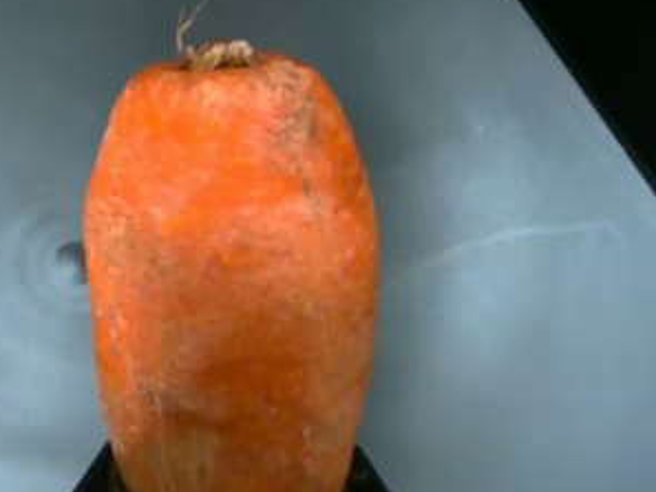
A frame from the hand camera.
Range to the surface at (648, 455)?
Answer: Roughly 5.4 in.
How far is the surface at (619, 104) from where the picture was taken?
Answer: Roughly 4.6 in.
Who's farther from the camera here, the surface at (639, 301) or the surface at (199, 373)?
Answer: The surface at (639, 301).
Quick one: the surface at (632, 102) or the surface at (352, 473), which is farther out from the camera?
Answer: The surface at (632, 102).
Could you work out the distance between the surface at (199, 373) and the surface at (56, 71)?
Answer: Roughly 2.7 in.
